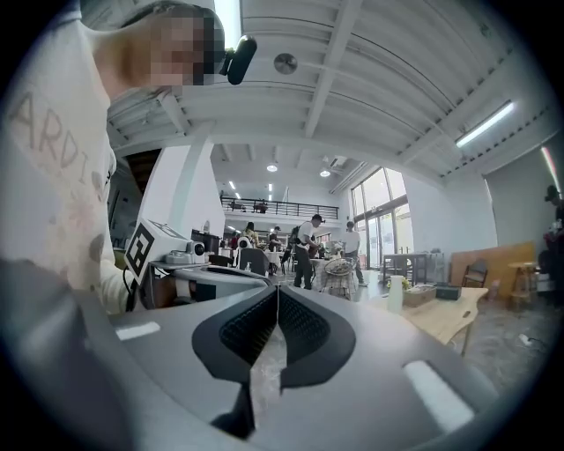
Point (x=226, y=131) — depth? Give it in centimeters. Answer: Around 164.8 centimeters
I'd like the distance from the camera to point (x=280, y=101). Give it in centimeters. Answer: Around 136.5 centimeters
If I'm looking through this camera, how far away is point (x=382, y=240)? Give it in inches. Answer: Around 183.0 inches
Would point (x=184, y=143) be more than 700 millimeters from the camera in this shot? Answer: Yes
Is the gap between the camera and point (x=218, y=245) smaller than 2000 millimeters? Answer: No
